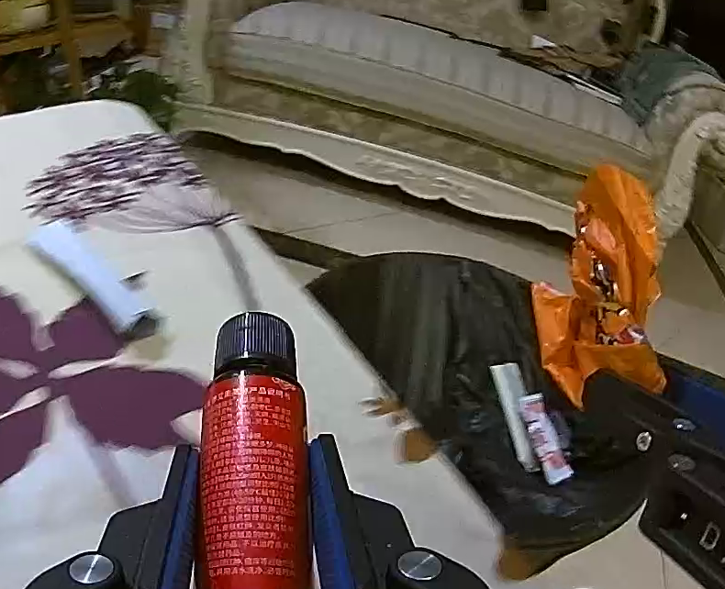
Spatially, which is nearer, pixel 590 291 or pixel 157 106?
pixel 590 291

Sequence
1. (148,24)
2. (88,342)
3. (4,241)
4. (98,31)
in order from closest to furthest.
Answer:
(88,342)
(4,241)
(98,31)
(148,24)

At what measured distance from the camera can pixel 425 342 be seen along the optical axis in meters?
0.449

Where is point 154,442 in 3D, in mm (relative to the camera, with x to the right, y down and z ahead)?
(-69, 50, 177)

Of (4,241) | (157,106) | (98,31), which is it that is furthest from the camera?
(157,106)

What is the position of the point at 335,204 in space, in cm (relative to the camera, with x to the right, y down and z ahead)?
(-7.4, -26.0, 161.4)

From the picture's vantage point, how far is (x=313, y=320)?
0.244 m

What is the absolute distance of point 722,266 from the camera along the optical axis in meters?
2.136

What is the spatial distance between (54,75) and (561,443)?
4.277 ft

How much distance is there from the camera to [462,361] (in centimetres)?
44.6

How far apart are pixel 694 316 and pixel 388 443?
1.881 m

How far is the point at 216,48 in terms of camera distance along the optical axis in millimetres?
1444

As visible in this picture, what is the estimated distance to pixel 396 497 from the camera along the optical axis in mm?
184

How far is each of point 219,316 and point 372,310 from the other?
221 mm

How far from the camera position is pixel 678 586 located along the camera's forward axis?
863 millimetres

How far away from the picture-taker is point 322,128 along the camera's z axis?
1.551m

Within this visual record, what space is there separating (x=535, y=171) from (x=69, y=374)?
152.6cm

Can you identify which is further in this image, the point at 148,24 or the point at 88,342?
the point at 148,24

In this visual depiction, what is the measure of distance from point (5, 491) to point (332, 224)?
1.408m

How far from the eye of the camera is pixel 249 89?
151.1cm

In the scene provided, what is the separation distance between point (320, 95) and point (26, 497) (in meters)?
1.475

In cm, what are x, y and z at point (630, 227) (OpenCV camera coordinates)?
(9.3, -2.3, 17.6)

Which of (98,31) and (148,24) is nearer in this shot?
(98,31)
